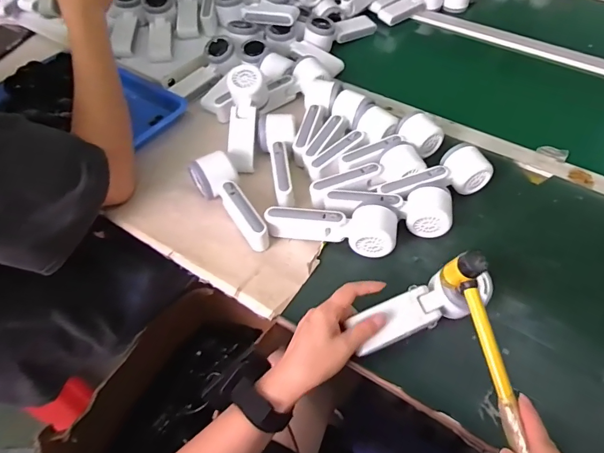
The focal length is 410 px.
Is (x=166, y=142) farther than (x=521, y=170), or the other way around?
(x=166, y=142)

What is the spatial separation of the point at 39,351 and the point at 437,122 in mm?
728

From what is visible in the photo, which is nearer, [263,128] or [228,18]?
[263,128]

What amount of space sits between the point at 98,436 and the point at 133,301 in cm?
39.6

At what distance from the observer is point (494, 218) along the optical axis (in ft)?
1.831

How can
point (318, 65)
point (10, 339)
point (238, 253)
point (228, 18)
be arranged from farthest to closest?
point (228, 18), point (318, 65), point (10, 339), point (238, 253)

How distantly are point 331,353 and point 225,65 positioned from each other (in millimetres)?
577

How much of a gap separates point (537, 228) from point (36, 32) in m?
1.087

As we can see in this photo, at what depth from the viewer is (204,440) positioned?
1.298ft

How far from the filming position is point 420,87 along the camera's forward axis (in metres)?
1.071

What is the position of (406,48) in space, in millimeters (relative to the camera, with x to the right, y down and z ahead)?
(262, -443, 1013)

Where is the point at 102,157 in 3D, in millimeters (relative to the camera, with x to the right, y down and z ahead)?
(-253, -88, 552)

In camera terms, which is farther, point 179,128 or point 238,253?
point 179,128

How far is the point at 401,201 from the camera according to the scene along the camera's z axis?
21.10 inches

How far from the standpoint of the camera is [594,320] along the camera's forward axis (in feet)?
1.515

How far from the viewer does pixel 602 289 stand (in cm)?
47.1

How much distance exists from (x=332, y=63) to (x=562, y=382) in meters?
0.635

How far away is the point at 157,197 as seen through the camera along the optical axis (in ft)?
2.053

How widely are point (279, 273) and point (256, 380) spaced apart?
14.8 centimetres

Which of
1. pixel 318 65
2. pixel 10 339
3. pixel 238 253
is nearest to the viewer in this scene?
pixel 238 253

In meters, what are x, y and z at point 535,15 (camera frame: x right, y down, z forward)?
(0.636, -0.574, 1.077)

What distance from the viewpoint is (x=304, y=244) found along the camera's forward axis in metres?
0.548

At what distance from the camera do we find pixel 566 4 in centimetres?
103.1
